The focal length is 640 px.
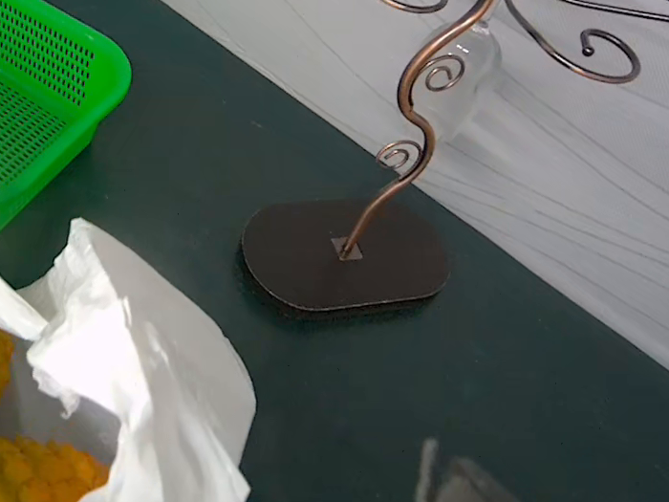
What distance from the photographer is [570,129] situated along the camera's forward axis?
71.1 centimetres

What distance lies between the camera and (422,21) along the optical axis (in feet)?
2.334

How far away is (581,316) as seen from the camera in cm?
78.9

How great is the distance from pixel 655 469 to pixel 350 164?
0.373m

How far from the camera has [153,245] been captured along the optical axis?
63.9 cm

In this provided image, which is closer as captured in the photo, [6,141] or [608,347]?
[6,141]

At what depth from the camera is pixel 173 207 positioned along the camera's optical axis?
2.221 ft

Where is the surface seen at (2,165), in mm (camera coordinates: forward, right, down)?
(616, -345, -78)

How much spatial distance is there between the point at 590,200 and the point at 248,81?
38.9 centimetres

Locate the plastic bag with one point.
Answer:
(144, 420)

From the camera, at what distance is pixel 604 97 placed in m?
0.679

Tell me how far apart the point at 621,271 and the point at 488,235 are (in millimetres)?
122

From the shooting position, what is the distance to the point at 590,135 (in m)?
0.704

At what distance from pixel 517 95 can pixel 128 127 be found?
40.7cm

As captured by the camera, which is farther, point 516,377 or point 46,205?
point 516,377

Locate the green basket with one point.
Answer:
(53, 161)

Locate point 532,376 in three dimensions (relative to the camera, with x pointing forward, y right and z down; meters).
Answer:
(0.719, 0.169, 0.102)

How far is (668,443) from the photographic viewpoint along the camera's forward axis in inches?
28.78
